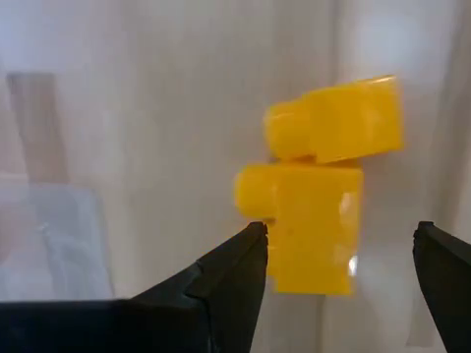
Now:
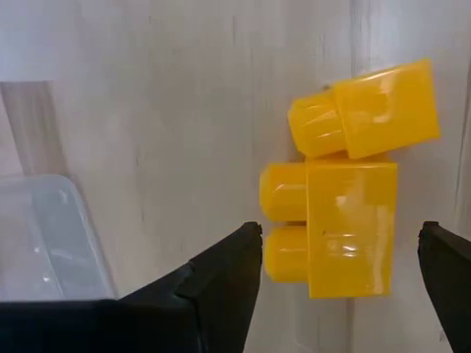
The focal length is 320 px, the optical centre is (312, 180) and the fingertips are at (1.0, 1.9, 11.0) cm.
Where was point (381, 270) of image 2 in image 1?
[347, 271]
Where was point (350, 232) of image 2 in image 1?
[319, 233]
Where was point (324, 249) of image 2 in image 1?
[293, 248]
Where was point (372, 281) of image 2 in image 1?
[340, 280]
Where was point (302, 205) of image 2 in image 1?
[274, 204]
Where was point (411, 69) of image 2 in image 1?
[378, 82]
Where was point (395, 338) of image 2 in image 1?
[365, 338]
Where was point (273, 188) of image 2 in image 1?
[250, 188]
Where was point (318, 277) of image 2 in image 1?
[286, 274]
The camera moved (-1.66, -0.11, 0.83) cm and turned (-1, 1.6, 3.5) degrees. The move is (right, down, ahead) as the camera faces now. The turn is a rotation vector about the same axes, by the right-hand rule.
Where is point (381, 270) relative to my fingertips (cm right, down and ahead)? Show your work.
Same point in image 1: (347, 271)
Lens distortion: small
Corrected for the turn = (347, 271) rotated by (1, -1.6, -3.5) degrees = (343, 263)
Parallax in x = 343 - 381 = -38 px
Pixels from centre = 343 - 312 = 31 px
Depth = (focal length * move right - pixels from centre * move ahead) / parallax = (320 * (-1.66) - 31 * 0.83) / (-38) = (-531.2 - 25.73) / (-38) = -556.93 / (-38) = 14.7 cm
Right of the camera = (x - centre x) * depth / focal length = (381 - 312) * 14.7 / 320 = 3.2 cm
Down from the camera = (y - centre y) * depth / focal length = (270 - 180) * 14.7 / 320 = 4.1 cm
From the fingertips = (right, down, depth) - fingertips = (3.2, 4.1, 14.7) - (1.0, 1.9, 11.0) = (2.2, 2.2, 3.7) cm
Is that point where the fingertips would close? no
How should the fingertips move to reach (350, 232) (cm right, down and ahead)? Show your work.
Same point in image 1: (319, 233)
Lens distortion: small
Corrected for the turn = (319, 233) rotated by (1, -1.6, -3.5) degrees = (313, 227)
Parallax in x = 313 - 350 = -37 px
Pixels from centre = 313 - 312 = 1 px
Depth = (focal length * move right - pixels from centre * move ahead) / parallax = (320 * (-1.66) - 1 * 0.83) / (-37) = (-531.2 - 0.83) / (-37) = -532.03 / (-37) = 14.4 cm
Right of the camera = (x - centre x) * depth / focal length = (350 - 312) * 14.4 / 320 = 1.7 cm
Down from the camera = (y - centre y) * depth / focal length = (232 - 180) * 14.4 / 320 = 2.3 cm
From the fingertips = (right, down, depth) - fingertips = (1.7, 2.3, 14.4) - (1.0, 1.9, 11.0) = (0.7, 0.4, 3.4) cm
Is that point where the fingertips would close? no
